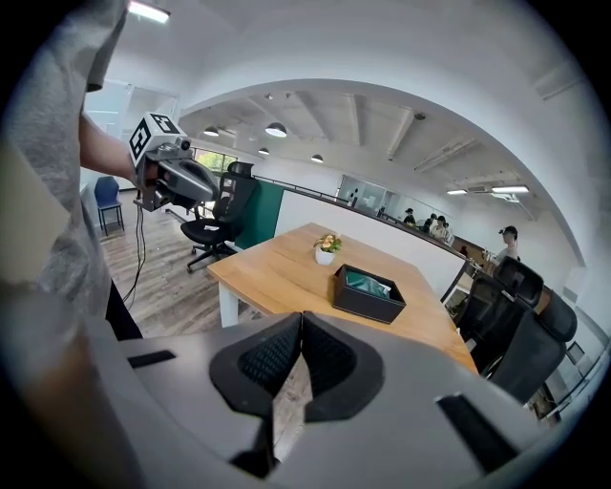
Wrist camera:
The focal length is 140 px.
**How far away from the viewer does the box at (369, 292) sit? (in mm) No need to be exact. Return JSON.**
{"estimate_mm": 381}

**Nearer to camera: the surface at (336, 233), or the surface at (407, 268)? Return JSON.**
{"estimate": "surface at (407, 268)"}

**ok so the surface at (208, 243) and the surface at (415, 180), which one is further away from the camera in this shot
Return JSON.**
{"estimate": "surface at (415, 180)"}

